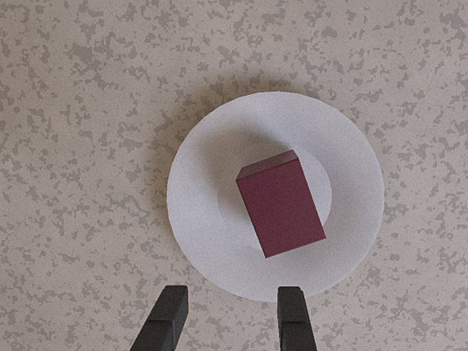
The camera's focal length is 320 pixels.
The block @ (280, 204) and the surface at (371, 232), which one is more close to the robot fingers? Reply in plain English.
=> Between the surface at (371, 232) and the block @ (280, 204), the end-of-arm tool is nearest to the block @ (280, 204).
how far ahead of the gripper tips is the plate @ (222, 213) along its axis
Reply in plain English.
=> The remaining forward travel before the fingers are even with the plate @ (222, 213) is 0.103 meters.
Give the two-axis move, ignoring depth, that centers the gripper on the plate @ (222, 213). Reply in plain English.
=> Getting the TCP in line with the plate @ (222, 213) takes 0.016 meters to the left and 0.004 meters up.
